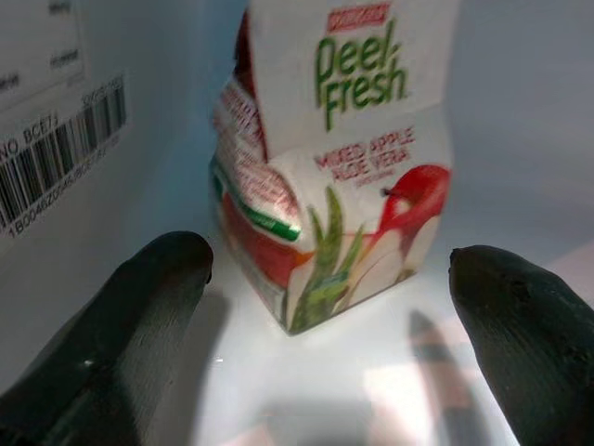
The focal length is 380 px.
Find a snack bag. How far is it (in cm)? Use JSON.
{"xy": [330, 166], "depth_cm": 10.5}
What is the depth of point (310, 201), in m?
0.101
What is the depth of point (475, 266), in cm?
8.8
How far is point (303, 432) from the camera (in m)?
0.103
